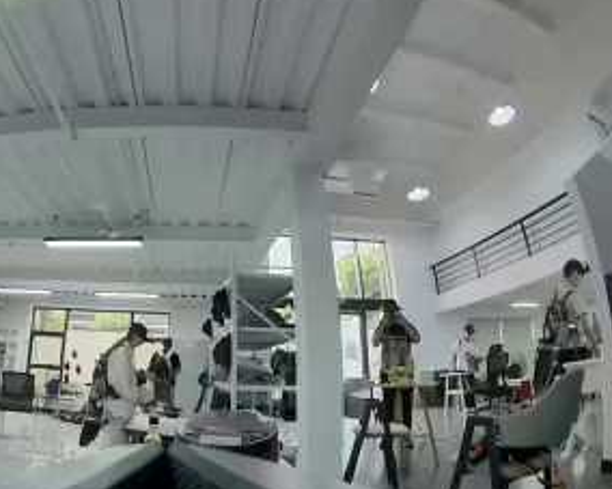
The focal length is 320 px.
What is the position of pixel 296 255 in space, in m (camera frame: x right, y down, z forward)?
(-0.066, 0.076, 2.386)

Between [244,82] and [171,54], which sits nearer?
[171,54]

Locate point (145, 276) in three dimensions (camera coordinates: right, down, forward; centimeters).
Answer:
(-234.5, 45.5, 438.7)

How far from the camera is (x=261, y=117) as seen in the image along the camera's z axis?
223.1 cm

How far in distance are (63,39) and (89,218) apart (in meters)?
2.38

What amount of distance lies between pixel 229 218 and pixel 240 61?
2.09m

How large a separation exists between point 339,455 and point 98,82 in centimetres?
287.8

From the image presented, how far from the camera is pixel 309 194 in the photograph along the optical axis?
2.52 m

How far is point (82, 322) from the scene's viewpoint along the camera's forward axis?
12.599ft

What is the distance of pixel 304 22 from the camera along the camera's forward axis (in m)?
1.76

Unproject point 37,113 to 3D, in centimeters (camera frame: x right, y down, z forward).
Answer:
(-177.5, -103.1, 169.7)

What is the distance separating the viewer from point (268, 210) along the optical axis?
3.45 meters

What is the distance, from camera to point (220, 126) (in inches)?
82.69

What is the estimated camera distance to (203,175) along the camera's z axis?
2914 mm

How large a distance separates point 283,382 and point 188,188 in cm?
203.5

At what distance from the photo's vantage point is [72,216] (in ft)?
10.17

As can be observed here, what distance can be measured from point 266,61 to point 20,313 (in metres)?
4.82

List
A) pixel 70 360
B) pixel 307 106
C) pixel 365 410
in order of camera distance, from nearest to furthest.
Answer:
pixel 365 410 < pixel 307 106 < pixel 70 360

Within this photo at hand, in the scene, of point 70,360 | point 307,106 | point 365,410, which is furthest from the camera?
point 70,360

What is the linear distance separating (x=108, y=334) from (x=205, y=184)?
2.80m

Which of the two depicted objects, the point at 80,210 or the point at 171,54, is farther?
the point at 80,210

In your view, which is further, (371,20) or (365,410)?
(365,410)

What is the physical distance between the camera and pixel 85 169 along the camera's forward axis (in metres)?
2.45
